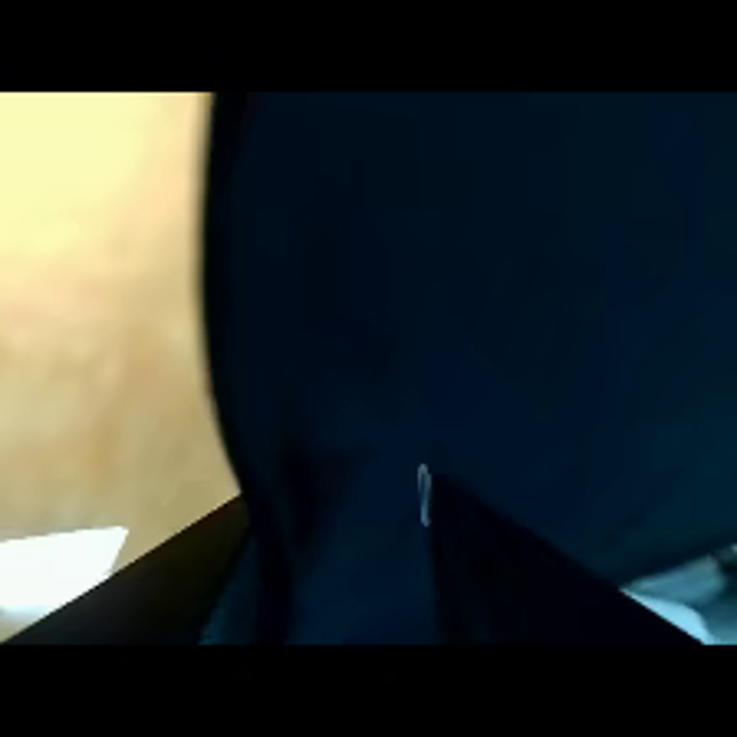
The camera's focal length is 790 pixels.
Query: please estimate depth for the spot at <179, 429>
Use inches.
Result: About 5.6 inches.
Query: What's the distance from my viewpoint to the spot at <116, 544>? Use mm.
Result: Approximately 150 millimetres.
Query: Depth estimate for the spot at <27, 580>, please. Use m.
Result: Around 0.145 metres.
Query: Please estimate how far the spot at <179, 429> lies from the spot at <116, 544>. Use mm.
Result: ~27 millimetres
